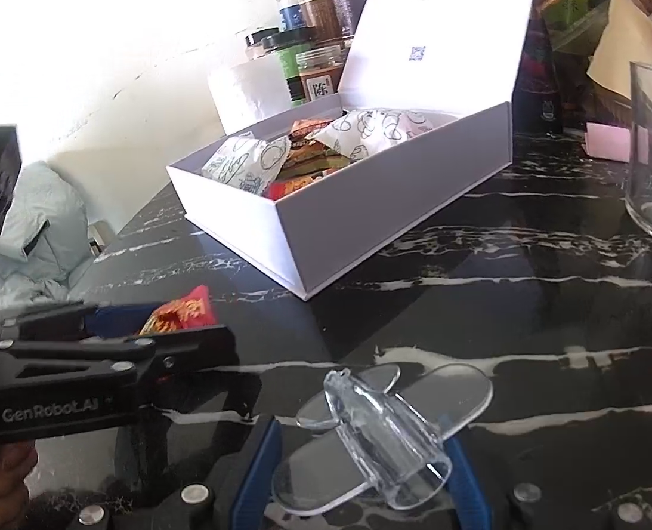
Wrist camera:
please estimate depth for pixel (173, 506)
The depth is 6 centimetres.
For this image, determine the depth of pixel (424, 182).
It's 23 centimetres away.
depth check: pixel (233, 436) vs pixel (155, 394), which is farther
I think pixel (155, 394).
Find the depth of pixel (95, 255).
I'd estimate 86 centimetres.
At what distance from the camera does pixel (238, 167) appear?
Its depth is about 29 centimetres.
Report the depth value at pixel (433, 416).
12 centimetres from the camera.
